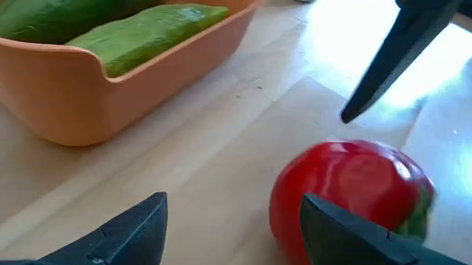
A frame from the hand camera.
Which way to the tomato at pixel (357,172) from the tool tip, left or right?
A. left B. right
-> B
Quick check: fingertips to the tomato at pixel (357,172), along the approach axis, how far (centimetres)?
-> 1.0 centimetres
